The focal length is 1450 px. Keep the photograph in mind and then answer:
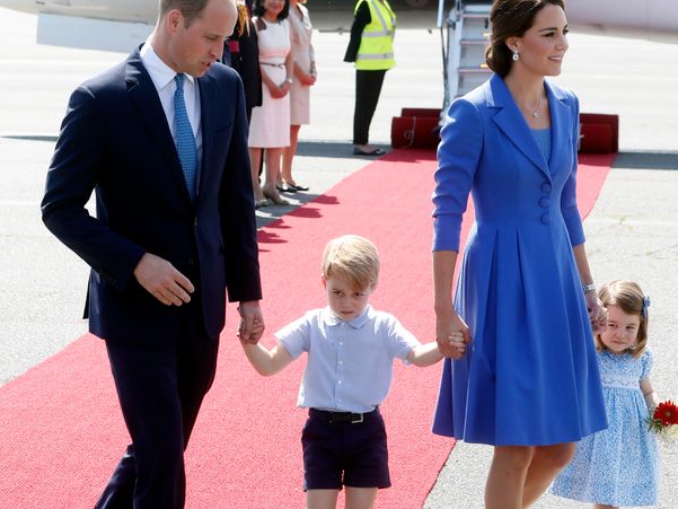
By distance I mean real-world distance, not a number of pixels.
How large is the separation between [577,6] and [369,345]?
12181mm

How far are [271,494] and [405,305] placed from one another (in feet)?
9.97

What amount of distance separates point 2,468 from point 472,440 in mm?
2244

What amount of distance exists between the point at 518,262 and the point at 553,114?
458mm

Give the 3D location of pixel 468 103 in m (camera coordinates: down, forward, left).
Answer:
(-0.43, 4.11, -0.37)

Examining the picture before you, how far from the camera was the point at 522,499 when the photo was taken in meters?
4.20

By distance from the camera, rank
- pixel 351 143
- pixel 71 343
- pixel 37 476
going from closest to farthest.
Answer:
pixel 37 476
pixel 71 343
pixel 351 143

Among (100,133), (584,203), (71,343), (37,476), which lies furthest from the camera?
(584,203)

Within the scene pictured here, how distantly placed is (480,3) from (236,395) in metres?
9.87

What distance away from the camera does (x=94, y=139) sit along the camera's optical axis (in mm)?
3825

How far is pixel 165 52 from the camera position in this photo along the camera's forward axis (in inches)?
154

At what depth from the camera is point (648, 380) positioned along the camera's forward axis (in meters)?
4.46

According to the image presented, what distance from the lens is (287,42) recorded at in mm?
11581

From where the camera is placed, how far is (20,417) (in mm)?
6219

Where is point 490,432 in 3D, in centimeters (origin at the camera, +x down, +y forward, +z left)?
(50, 402, -42)

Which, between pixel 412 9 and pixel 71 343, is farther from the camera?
pixel 412 9

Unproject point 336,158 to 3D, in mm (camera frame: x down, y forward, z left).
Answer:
(-956, 14471, 22)

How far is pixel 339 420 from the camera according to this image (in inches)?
163

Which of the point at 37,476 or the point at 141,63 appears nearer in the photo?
the point at 141,63

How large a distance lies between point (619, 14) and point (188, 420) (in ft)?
40.7

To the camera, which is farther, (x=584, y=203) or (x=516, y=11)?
(x=584, y=203)

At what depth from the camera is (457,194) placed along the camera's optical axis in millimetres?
4050

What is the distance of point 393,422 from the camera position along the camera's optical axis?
619cm
